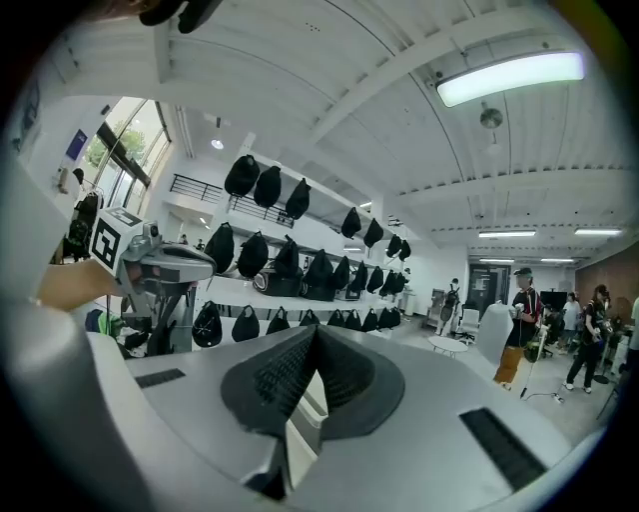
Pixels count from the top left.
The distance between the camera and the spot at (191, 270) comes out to 0.17 meters.
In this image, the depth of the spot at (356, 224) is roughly 1.17 meters.
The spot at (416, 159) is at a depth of 1.66 meters.
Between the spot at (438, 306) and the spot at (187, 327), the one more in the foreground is the spot at (187, 327).
